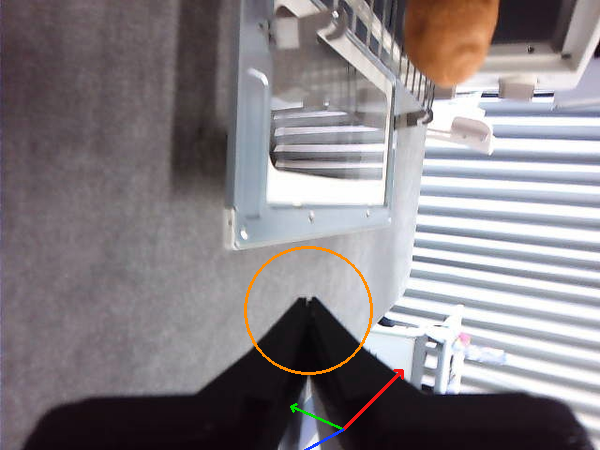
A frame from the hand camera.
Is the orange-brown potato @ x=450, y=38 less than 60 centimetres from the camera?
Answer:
yes
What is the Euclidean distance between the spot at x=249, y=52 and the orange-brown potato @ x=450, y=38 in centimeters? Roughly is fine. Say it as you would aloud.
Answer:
thirteen centimetres
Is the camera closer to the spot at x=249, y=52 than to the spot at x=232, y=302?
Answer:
yes
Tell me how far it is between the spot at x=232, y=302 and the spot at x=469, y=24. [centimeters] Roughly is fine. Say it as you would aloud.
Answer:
twenty-three centimetres
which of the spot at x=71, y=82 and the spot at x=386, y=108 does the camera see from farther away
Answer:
the spot at x=386, y=108
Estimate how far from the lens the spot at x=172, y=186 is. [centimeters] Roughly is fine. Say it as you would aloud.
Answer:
twenty-three centimetres
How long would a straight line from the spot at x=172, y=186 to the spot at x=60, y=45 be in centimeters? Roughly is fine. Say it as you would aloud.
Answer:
eight centimetres
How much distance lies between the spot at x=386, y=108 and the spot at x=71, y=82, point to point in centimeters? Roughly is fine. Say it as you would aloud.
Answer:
thirty-three centimetres
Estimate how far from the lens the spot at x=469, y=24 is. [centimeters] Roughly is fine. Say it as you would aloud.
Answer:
twenty-six centimetres
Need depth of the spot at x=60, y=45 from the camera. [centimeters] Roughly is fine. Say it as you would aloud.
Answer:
sixteen centimetres
